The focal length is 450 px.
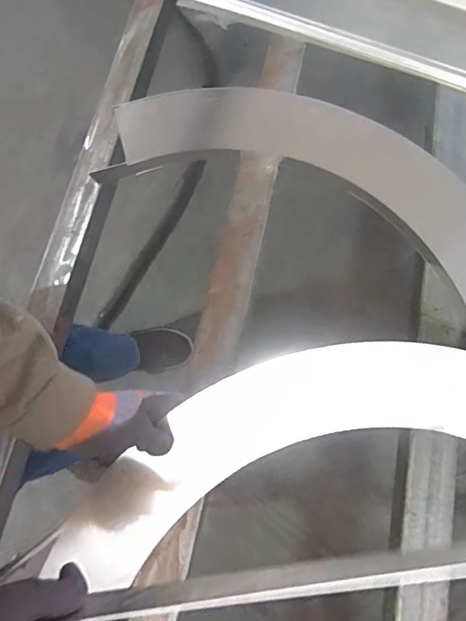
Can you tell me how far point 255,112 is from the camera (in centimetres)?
61.4

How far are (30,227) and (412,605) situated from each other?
52.65 inches

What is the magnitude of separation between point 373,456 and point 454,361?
2.096 feet

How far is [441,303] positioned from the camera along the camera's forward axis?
57.8cm

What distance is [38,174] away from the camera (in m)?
1.407

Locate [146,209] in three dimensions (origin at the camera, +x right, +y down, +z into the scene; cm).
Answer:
(-25.5, -31.2, 133.3)

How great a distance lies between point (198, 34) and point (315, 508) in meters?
1.473

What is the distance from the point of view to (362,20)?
2.183 ft

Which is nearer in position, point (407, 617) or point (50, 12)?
point (407, 617)

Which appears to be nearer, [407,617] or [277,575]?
[277,575]

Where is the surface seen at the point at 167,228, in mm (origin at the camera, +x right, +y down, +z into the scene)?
(-189, -249, 1312)

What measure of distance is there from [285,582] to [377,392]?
8.43 inches

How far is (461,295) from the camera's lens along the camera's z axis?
1.867 ft

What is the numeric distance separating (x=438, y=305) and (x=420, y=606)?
0.339 m

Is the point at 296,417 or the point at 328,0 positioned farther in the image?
the point at 328,0

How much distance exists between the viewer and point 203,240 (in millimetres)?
1311

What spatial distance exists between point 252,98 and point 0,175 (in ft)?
3.631

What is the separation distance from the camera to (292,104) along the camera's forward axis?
0.602 meters

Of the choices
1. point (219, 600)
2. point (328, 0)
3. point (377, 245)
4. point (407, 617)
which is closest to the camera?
point (219, 600)

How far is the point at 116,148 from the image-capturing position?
2.629ft

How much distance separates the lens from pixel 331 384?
0.545m

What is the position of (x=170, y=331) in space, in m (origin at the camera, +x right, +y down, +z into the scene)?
(-0.161, 0.045, 1.232)

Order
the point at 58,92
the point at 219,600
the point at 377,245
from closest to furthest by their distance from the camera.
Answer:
the point at 219,600 → the point at 377,245 → the point at 58,92
